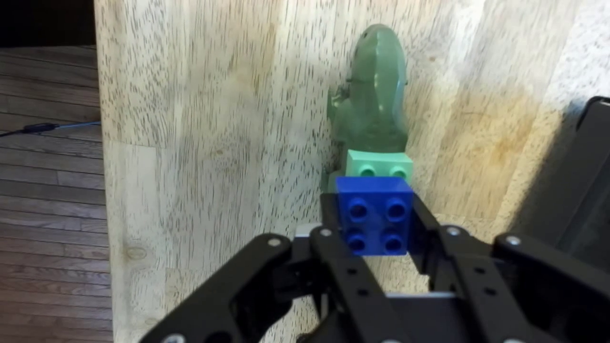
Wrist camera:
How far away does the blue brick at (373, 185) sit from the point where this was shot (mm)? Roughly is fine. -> 155
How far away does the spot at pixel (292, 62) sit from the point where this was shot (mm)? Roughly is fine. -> 224
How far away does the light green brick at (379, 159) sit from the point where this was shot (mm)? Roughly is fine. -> 181
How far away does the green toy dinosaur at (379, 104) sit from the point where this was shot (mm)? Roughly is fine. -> 182
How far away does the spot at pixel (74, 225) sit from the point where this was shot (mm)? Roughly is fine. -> 1257
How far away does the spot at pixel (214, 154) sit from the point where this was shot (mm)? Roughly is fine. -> 243
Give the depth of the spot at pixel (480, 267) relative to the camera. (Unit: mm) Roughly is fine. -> 98
